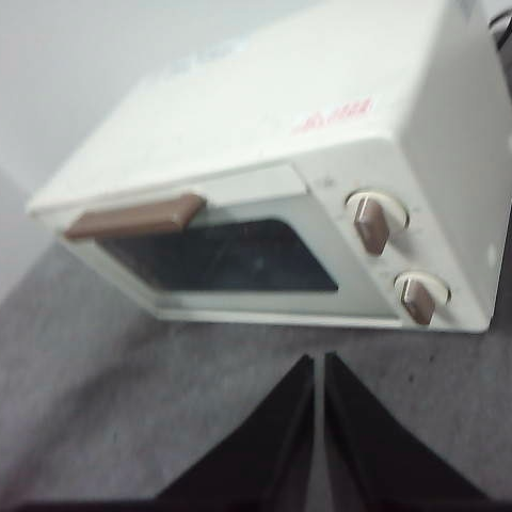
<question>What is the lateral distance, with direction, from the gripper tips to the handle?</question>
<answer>left by 9 centimetres</answer>
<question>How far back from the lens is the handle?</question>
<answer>31 centimetres</answer>
